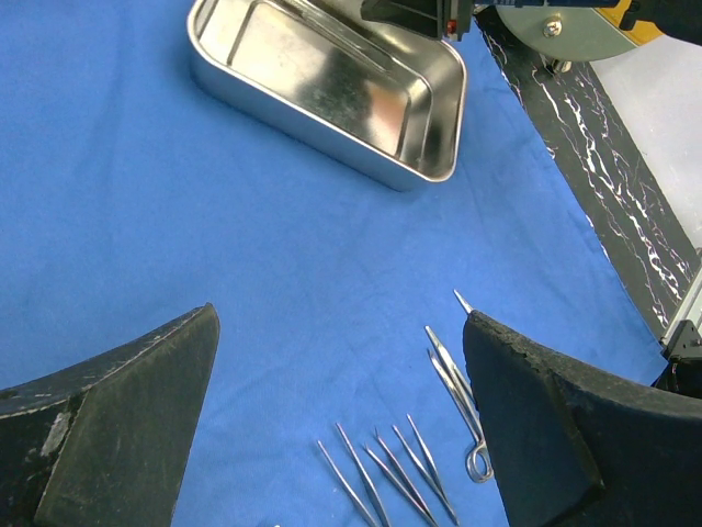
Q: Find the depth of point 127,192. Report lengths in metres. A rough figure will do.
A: about 0.29 metres
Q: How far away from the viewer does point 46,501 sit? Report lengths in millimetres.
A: about 68 millimetres
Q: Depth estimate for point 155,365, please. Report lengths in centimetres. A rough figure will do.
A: about 10 centimetres
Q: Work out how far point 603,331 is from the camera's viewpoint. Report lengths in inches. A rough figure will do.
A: about 20 inches
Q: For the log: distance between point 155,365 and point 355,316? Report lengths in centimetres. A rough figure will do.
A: about 25 centimetres
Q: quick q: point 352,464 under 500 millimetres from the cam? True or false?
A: true
